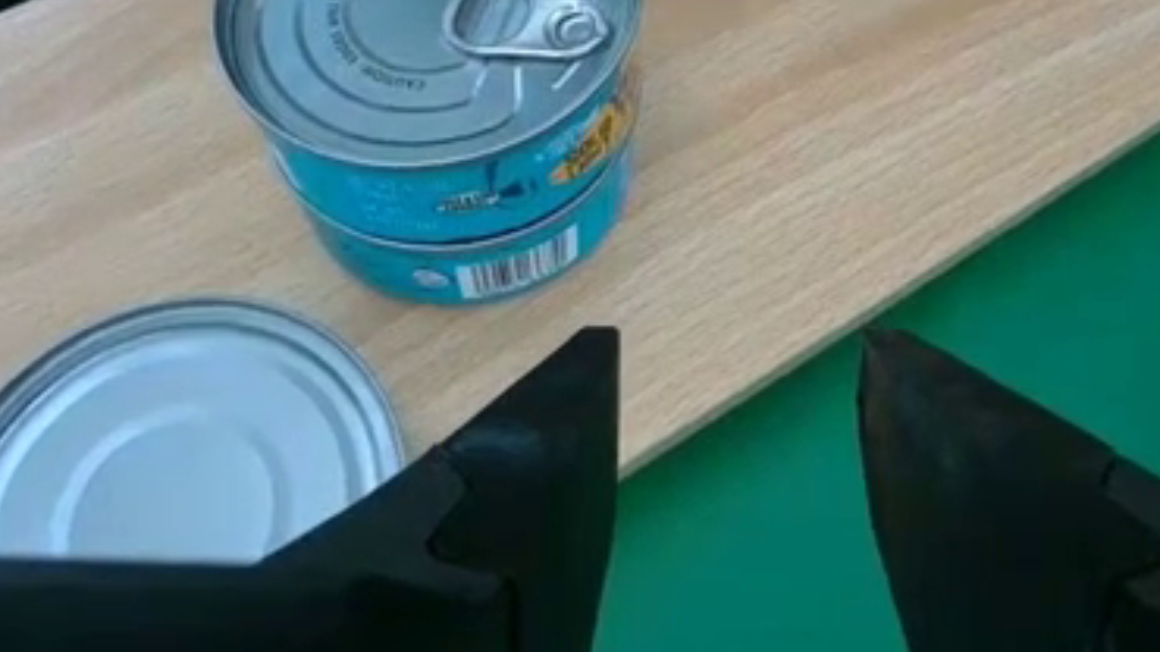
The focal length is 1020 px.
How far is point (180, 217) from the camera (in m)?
0.246
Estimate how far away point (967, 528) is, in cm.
7.9
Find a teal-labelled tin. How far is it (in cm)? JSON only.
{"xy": [427, 7], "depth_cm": 20.6}
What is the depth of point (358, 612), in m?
0.035
